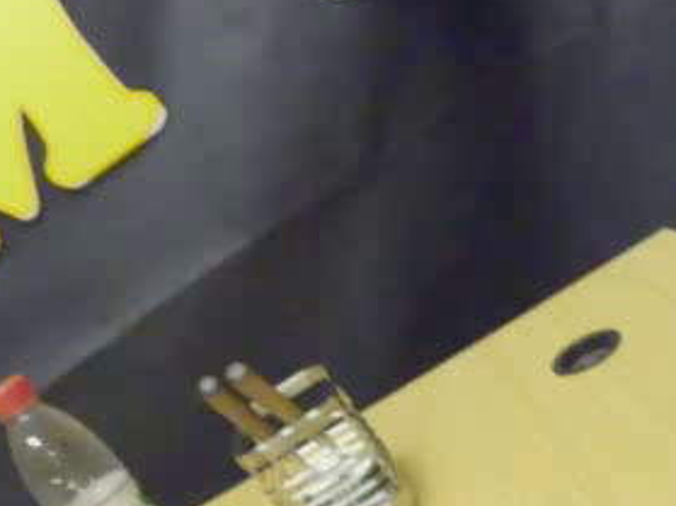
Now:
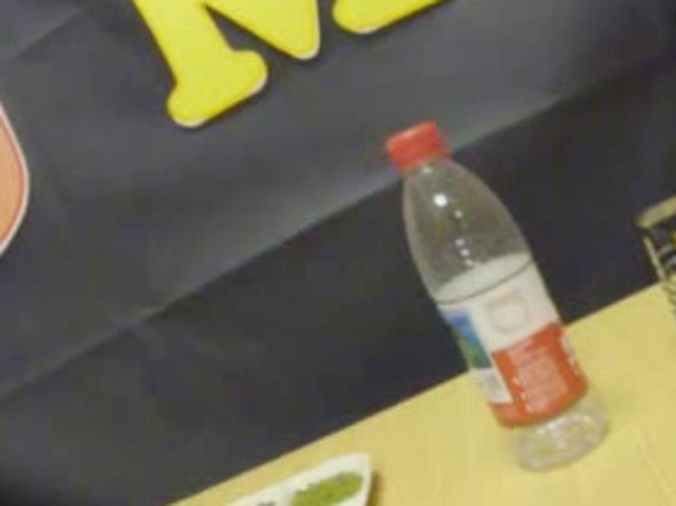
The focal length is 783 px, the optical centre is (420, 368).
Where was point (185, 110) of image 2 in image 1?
out of view
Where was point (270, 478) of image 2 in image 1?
out of view
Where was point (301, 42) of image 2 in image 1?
[22, 203]
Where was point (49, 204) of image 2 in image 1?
out of view
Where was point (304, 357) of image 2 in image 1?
hidden
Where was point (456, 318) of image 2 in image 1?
out of view
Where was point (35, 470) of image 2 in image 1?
out of view
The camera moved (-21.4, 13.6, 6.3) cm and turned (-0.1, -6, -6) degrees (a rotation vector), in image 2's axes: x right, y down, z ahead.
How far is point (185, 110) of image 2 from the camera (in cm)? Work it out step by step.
In image 1: out of view, so can't triangulate
Depth ≈ 75.6 cm
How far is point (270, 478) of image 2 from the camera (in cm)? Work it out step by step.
In image 1: out of view, so can't triangulate
Depth ≈ 69.3 cm
